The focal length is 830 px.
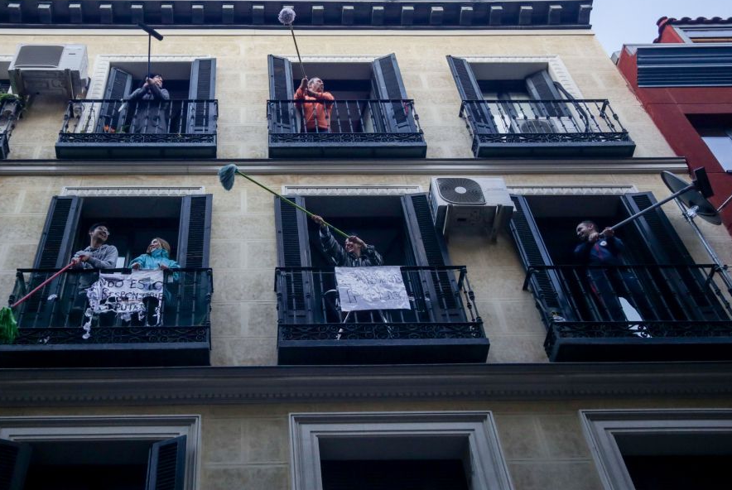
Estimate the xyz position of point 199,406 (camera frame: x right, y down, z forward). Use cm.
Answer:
(-168, 163, 834)

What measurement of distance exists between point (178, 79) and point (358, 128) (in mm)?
3335

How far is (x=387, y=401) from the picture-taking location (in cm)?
854

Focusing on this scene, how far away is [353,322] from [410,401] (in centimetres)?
122

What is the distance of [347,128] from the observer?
45.6 feet

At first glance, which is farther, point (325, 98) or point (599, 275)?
point (325, 98)

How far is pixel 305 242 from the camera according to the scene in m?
10.5

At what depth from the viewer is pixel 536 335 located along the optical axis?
957 centimetres

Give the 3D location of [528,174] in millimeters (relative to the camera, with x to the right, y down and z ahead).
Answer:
(2360, -1027, 12040)

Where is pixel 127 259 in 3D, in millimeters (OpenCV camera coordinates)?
(-3130, 190, 10838)

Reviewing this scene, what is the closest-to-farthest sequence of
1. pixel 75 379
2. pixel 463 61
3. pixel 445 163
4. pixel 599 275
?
pixel 75 379 → pixel 599 275 → pixel 445 163 → pixel 463 61

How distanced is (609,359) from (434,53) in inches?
298

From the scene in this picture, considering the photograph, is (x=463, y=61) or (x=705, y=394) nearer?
(x=705, y=394)

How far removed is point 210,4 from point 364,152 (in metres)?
5.25

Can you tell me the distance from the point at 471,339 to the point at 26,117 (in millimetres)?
7815

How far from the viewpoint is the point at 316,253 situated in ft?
36.2

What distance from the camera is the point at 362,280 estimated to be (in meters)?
9.61

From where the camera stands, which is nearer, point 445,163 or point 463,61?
point 445,163

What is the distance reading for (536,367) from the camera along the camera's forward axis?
29.0 ft

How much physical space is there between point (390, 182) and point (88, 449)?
5.63m

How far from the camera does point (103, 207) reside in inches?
442

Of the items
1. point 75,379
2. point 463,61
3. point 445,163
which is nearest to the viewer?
point 75,379

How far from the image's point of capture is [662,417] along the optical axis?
28.2 feet
